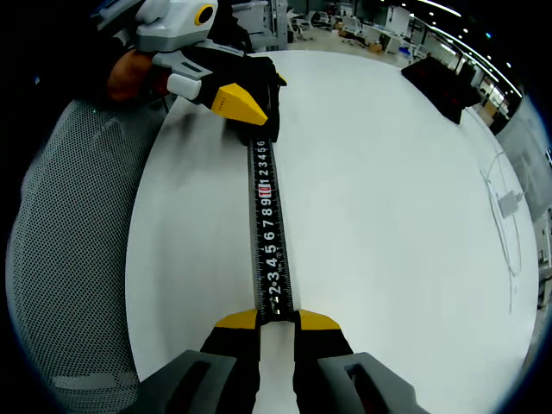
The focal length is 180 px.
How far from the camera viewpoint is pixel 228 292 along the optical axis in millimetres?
133

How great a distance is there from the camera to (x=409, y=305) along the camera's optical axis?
12.0 cm

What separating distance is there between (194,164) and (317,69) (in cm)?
30.5

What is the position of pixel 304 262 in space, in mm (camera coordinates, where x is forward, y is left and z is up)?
(140, -22, -34)

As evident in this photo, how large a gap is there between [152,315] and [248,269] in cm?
10.8

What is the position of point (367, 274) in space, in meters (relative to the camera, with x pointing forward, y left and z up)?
(0.134, -0.076, -0.046)

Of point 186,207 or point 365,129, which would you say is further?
point 365,129

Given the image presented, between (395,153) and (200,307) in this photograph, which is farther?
(395,153)

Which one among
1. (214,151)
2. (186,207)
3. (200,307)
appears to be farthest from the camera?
(214,151)

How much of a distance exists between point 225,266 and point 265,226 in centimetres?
4.8

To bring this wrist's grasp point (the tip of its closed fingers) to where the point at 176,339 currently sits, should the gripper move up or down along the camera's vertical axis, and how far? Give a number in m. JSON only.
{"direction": "down", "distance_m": 0.043}

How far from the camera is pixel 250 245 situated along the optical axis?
0.483 feet

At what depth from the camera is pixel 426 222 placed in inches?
5.80

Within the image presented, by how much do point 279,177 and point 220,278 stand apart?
0.105m

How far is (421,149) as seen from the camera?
0.606 ft

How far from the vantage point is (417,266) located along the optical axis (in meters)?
0.132

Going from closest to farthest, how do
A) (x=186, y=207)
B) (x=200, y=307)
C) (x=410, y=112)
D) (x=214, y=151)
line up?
(x=200, y=307), (x=186, y=207), (x=214, y=151), (x=410, y=112)

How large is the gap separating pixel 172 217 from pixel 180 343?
120 mm

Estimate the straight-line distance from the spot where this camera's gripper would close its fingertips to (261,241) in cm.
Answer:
4.9

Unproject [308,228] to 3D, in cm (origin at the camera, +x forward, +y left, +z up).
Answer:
(15.1, -2.6, -0.7)

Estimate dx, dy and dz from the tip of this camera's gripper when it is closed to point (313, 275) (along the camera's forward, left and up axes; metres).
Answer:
(0.011, -0.025, 0.018)

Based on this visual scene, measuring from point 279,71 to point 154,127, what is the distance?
0.813 feet

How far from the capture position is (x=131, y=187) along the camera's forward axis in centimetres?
18.0

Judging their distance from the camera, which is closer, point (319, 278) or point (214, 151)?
point (319, 278)

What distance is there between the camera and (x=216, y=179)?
17.3 centimetres

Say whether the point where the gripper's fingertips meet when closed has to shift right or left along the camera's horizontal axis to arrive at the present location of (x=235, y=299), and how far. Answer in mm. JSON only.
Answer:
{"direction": "left", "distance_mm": 36}

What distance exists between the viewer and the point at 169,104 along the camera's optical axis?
0.817 feet
